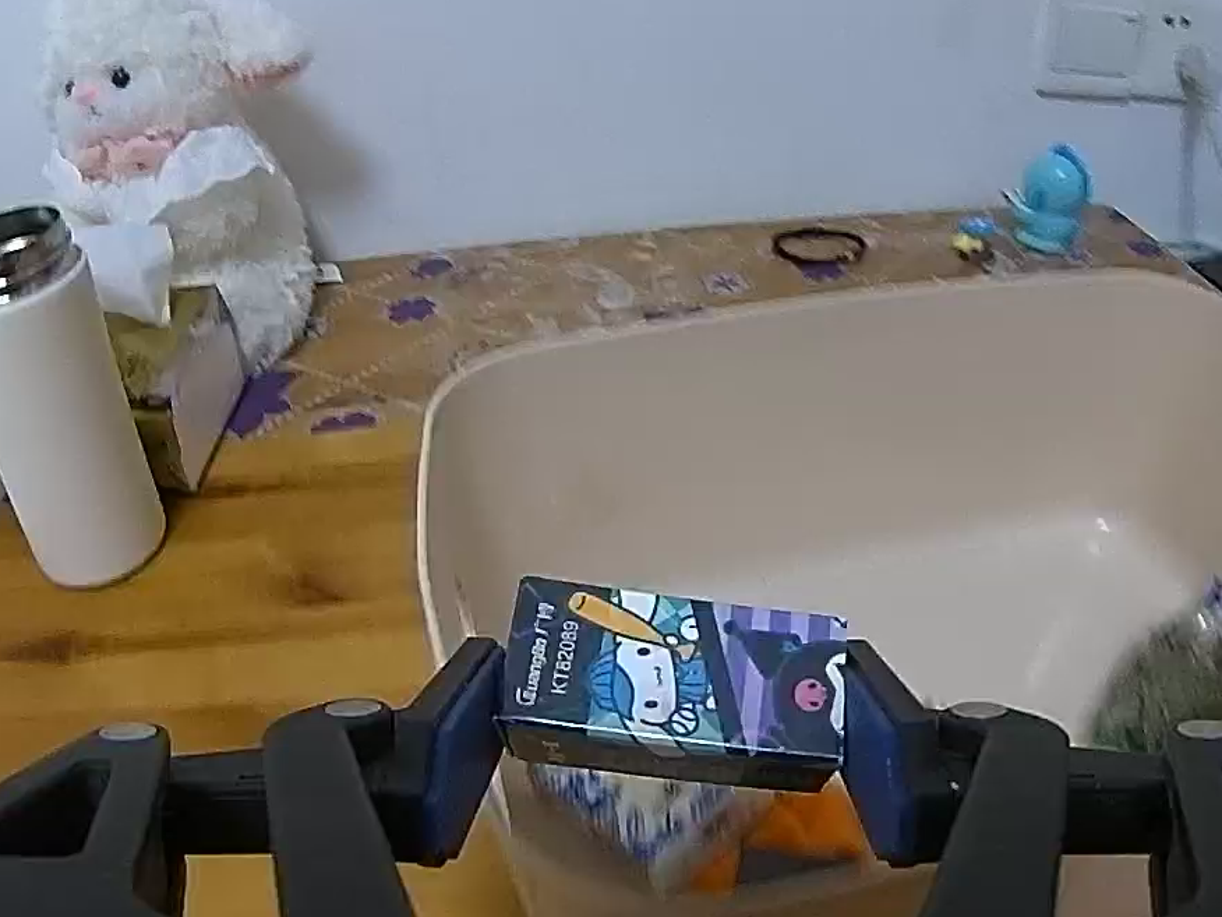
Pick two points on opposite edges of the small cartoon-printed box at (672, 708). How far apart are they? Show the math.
Physical span ≈ 2.5 cm
Edge pixels: (664, 774), (686, 596)
Apparent span = √((686 − 664)² + (774 − 596)²) = 179 px
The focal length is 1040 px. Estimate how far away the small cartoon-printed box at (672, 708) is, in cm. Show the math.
Distance = focal length × physical span ÷ apparent span = 1040 × 2.5 ÷ 179 = 14.5 cm
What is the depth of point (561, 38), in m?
0.60
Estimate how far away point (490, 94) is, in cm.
61.2
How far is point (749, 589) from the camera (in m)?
0.39
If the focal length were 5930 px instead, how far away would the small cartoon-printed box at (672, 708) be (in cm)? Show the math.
Distance = focal length × physical span ÷ apparent span = 5930 × 2.5 ÷ 179 = 82.8 cm
